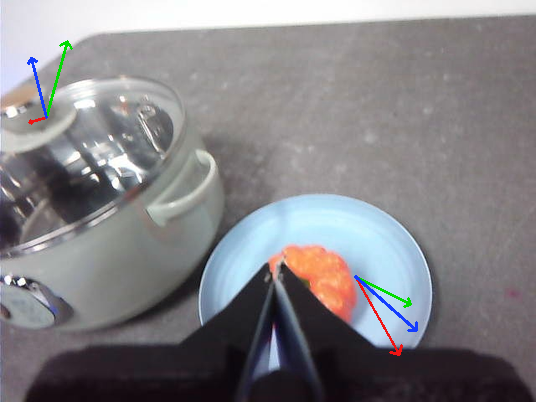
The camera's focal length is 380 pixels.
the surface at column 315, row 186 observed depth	43.9 cm
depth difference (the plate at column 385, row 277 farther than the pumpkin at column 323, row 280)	5.0 cm
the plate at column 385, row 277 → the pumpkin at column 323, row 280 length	8.0 cm
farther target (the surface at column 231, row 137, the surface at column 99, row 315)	the surface at column 231, row 137
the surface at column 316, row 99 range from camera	55.9 cm
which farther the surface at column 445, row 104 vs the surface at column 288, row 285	the surface at column 445, row 104
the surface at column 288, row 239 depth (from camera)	39.2 cm
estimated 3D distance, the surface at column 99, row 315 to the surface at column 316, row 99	40.4 cm
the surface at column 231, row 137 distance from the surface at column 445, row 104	28.7 cm
